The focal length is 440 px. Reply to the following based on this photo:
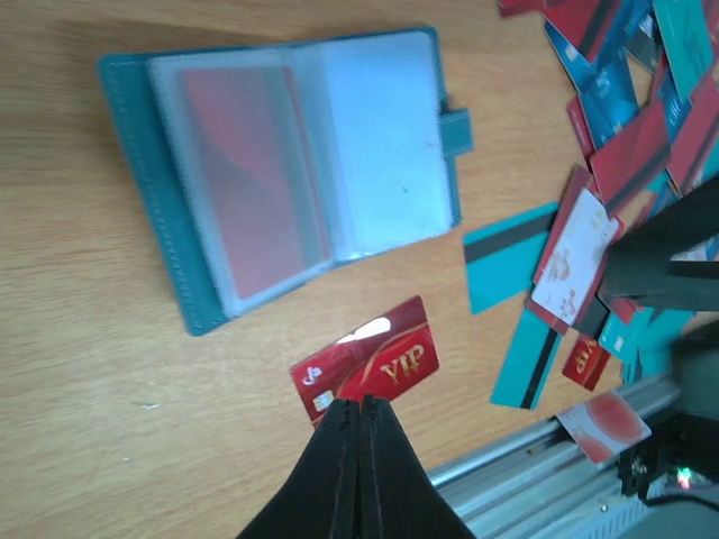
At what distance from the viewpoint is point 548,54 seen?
0.263m

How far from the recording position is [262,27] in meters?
0.182

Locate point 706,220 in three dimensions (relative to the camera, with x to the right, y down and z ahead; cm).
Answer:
(7.9, -1.0, 9.9)

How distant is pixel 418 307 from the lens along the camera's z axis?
0.253 meters

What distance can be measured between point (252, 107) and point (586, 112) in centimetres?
22.9

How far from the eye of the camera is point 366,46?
19.0 centimetres

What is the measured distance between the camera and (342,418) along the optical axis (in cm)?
8.2

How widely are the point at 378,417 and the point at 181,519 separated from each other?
180 mm

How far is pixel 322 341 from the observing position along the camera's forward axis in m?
0.226

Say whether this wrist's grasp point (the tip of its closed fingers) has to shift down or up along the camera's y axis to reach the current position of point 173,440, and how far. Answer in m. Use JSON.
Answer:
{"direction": "down", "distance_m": 0.046}

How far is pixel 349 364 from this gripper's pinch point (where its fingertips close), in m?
0.144

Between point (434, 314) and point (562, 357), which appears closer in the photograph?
point (434, 314)

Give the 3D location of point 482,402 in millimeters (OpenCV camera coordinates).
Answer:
(86, 93, 298)

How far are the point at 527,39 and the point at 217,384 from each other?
0.828 feet

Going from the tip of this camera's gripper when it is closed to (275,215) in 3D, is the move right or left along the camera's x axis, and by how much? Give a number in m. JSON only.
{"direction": "left", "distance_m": 0.033}

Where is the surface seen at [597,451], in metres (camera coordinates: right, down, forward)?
(0.202, 0.155, 0.364)

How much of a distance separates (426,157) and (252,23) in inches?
3.78

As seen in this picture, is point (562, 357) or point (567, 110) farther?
point (562, 357)

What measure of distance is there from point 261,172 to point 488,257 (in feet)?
0.518

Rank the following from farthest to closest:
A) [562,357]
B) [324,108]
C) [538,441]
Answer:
[538,441] → [562,357] → [324,108]

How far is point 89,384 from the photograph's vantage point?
0.177m

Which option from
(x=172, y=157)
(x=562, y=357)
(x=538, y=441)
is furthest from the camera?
(x=538, y=441)

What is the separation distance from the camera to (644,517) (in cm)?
45.1

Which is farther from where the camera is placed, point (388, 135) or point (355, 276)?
point (355, 276)

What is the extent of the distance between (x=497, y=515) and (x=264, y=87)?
0.334 m

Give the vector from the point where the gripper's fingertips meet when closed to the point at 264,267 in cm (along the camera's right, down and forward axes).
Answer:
(-3.8, -3.3, 8.4)

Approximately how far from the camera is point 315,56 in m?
0.183
